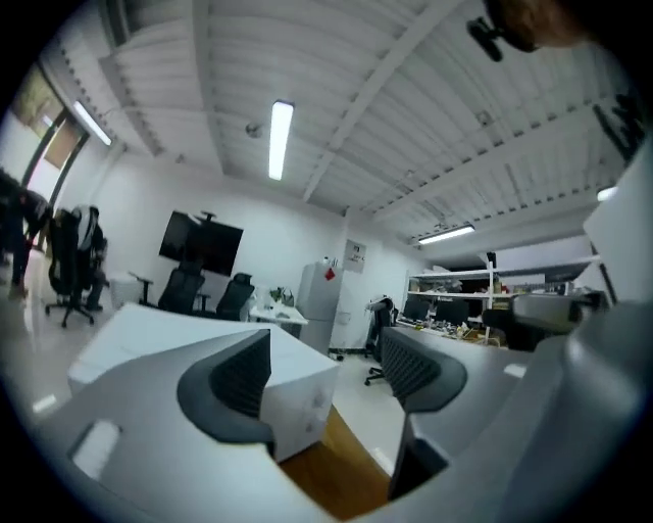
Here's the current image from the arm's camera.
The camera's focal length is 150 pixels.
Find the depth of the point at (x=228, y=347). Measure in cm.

5 cm.

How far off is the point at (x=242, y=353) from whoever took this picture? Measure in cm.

6 cm.

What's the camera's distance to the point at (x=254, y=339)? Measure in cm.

7 cm.

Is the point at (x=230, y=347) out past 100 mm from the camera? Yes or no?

No.

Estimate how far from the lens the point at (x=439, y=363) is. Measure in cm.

5 cm.

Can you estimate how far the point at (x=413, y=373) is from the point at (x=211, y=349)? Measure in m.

0.09 m.

